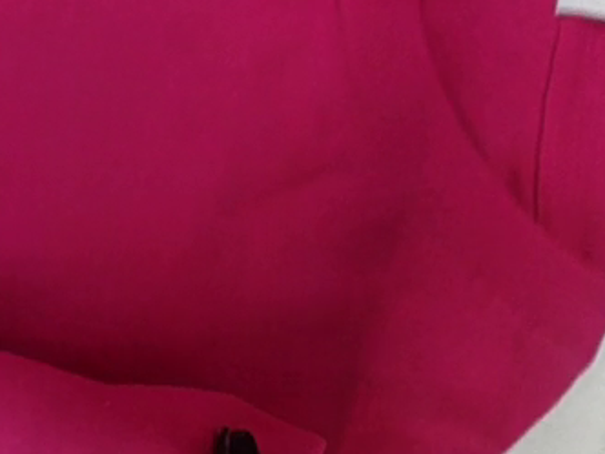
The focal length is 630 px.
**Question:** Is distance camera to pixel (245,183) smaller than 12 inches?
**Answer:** Yes

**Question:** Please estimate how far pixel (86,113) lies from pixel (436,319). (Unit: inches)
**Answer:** 4.5 inches

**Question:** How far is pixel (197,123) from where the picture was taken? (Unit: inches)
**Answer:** 6.6 inches

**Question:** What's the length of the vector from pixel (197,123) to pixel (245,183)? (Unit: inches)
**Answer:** 0.8 inches

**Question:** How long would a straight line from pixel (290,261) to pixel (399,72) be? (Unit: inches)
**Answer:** 2.3 inches

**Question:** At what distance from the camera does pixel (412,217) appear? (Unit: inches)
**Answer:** 6.6 inches

